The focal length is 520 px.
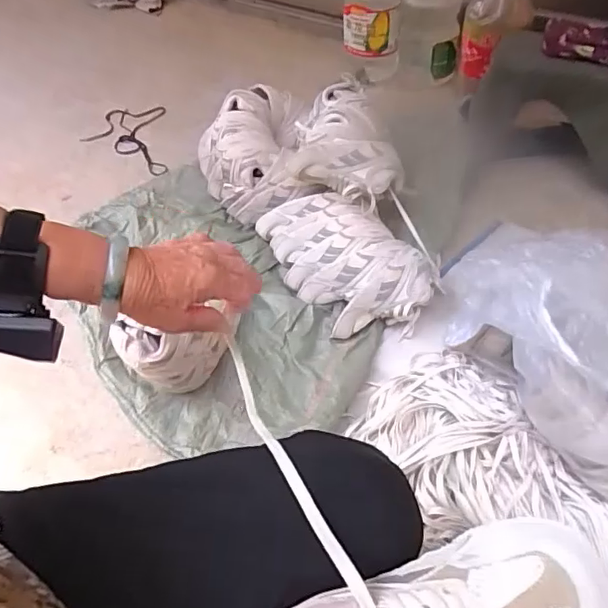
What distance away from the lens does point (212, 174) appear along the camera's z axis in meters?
1.156

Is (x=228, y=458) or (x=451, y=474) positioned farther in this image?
(x=451, y=474)

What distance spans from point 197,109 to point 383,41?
0.567m

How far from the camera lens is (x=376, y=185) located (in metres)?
0.935

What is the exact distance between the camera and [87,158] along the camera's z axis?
1476 millimetres

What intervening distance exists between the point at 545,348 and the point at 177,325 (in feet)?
1.381

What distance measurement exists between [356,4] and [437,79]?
307mm

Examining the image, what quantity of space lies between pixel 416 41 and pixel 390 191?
2.165 ft

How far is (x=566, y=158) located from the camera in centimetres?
116.5

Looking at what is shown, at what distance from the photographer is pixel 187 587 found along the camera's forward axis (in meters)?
0.335

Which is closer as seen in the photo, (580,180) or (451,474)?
(451,474)

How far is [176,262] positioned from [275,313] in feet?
1.809

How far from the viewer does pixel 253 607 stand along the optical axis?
0.333 meters

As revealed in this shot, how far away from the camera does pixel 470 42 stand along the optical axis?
1.249m

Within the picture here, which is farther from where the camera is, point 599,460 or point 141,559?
point 599,460

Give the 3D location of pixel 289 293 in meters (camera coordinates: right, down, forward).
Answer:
(-0.027, -0.023, 0.981)

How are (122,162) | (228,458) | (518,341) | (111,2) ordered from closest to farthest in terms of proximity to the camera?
(228,458) → (518,341) → (122,162) → (111,2)

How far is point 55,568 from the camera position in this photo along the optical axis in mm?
325

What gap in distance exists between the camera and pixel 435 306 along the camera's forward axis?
953 mm

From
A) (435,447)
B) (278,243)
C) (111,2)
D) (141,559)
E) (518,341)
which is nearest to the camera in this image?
(141,559)

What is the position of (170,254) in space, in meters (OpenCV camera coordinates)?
(-0.103, -0.040, 0.403)

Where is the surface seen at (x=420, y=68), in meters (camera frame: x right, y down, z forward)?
(0.335, -0.680, 1.456)

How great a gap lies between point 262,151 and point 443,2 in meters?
0.685
